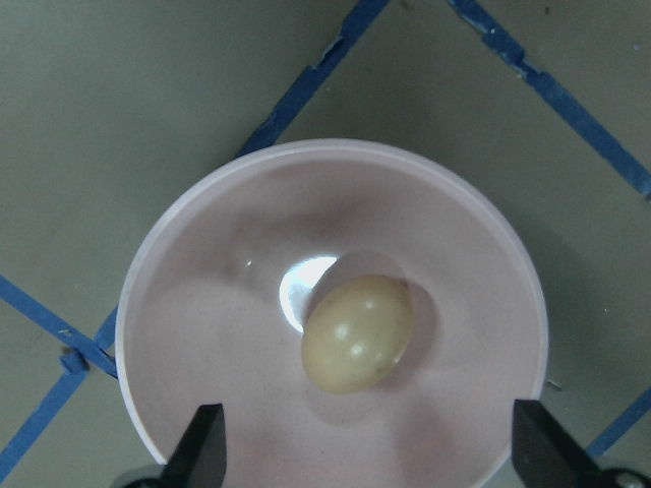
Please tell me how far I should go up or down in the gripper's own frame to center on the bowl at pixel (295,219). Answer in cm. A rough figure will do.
It's 6 cm up in the gripper's frame.
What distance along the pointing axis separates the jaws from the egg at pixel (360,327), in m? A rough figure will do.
0.03 m.
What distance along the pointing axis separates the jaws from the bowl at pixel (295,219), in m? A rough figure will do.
0.05 m.
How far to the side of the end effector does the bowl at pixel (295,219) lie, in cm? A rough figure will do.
Something like 3 cm to the left.
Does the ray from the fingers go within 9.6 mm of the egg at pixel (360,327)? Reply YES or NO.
NO
